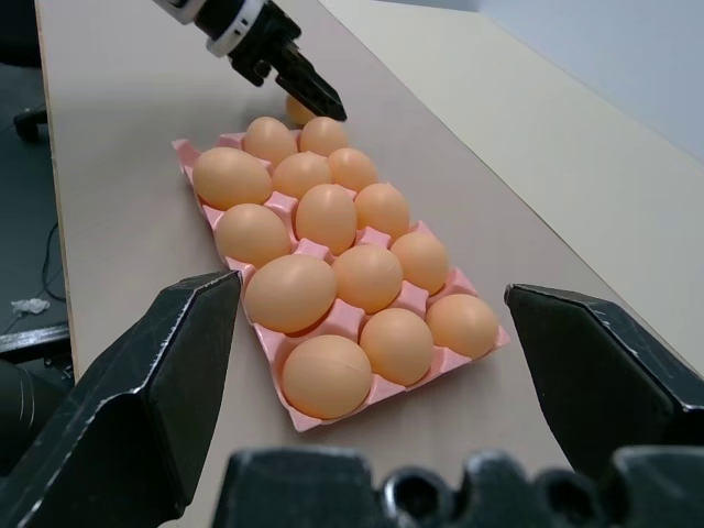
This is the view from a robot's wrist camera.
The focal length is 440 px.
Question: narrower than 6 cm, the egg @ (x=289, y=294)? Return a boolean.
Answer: True

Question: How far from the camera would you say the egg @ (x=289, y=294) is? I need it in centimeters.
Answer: About 21.7 cm

